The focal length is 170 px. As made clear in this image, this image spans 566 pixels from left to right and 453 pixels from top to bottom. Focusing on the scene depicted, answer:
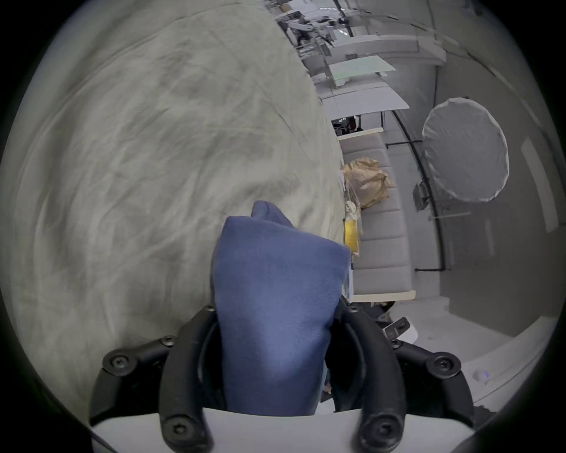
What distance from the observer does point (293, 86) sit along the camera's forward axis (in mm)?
267

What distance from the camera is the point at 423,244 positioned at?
16.449 ft

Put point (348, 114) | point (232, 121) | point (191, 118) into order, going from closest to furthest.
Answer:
point (191, 118), point (232, 121), point (348, 114)

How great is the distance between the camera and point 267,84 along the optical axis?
15.9cm

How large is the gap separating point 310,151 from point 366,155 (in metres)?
0.953

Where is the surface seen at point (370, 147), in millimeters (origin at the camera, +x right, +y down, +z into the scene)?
(630, -576, 1012)

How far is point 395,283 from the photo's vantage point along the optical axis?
2.621 feet

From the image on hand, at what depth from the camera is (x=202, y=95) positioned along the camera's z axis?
77 mm

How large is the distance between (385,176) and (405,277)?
589 millimetres

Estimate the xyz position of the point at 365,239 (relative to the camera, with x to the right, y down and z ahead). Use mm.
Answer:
(485, 69, 919)

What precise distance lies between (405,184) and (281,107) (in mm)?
8428

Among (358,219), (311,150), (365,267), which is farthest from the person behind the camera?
(365,267)

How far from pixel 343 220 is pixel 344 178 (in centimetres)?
27.4

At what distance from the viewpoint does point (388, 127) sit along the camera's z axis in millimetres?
6684

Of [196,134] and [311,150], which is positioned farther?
[311,150]

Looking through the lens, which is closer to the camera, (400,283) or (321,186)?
(321,186)

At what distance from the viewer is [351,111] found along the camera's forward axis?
2206 millimetres

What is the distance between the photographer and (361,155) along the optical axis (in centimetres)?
103.1

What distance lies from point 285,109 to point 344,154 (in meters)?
1.056

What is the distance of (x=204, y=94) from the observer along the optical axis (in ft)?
0.256

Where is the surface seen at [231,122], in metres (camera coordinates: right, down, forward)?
(-0.038, -0.078, 0.106)

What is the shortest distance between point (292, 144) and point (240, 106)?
0.115 metres
